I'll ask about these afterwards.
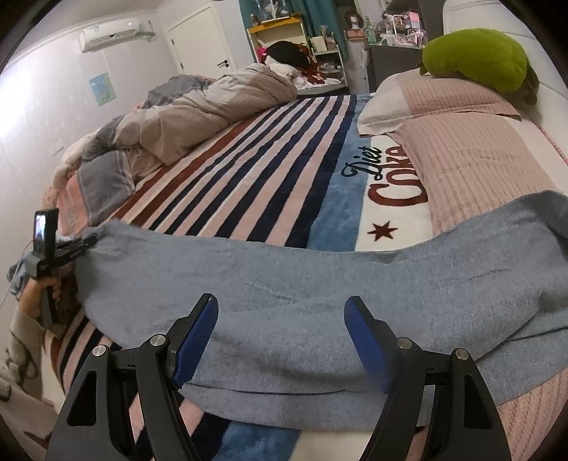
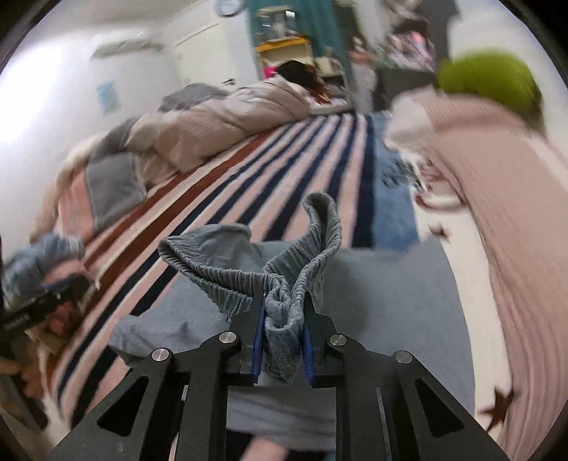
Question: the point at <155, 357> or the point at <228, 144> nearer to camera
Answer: The point at <155, 357>

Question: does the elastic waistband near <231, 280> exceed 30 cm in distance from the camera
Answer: No

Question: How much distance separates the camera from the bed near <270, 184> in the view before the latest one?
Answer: Roughly 42.3 cm

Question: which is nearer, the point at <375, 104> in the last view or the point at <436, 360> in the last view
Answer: The point at <436, 360> in the last view

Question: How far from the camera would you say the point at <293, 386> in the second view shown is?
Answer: Roughly 13.9 cm

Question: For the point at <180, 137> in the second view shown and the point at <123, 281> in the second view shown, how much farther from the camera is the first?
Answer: Roughly 31.6 cm

